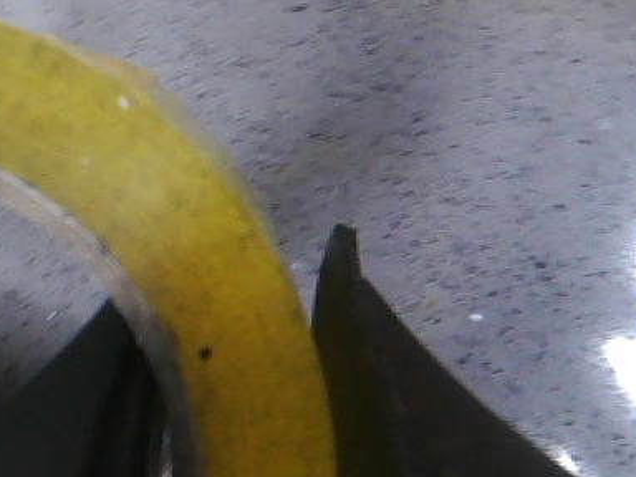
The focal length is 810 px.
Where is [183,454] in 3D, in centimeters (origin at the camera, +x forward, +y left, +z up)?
(9.4, 1.5, -2.4)

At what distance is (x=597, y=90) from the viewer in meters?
0.240

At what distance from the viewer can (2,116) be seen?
0.283ft

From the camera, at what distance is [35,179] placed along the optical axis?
0.088 metres

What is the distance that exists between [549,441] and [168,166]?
0.190m

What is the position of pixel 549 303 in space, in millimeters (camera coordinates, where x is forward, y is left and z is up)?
(246, -67, -18)

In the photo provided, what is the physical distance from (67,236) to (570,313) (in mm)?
186

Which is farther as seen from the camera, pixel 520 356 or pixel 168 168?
pixel 520 356

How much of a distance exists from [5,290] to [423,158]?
0.508 feet

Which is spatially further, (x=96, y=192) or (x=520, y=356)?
(x=520, y=356)

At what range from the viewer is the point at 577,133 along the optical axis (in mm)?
242

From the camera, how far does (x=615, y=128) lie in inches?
9.43

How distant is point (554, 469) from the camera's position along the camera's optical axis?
0.077m

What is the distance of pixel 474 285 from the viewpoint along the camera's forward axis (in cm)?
25.1

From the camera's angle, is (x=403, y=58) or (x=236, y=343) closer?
(x=236, y=343)

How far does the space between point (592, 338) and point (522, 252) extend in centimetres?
3.0

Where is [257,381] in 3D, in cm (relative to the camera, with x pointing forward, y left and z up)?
(9.5, 0.7, -1.6)

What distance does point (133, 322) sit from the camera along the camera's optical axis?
9.2 cm

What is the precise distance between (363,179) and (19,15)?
14.1cm

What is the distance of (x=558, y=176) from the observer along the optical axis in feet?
0.799
